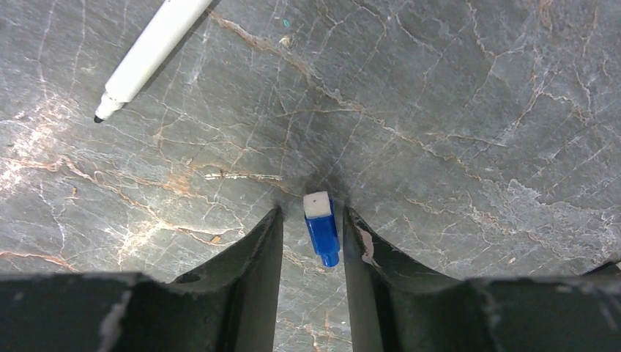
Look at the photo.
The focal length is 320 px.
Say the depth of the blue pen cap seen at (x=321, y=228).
5.6 inches
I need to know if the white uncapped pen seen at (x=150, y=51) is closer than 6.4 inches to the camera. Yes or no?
yes
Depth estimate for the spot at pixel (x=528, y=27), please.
4.2 inches
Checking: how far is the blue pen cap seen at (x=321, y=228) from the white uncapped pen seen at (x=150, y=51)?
3.7 inches
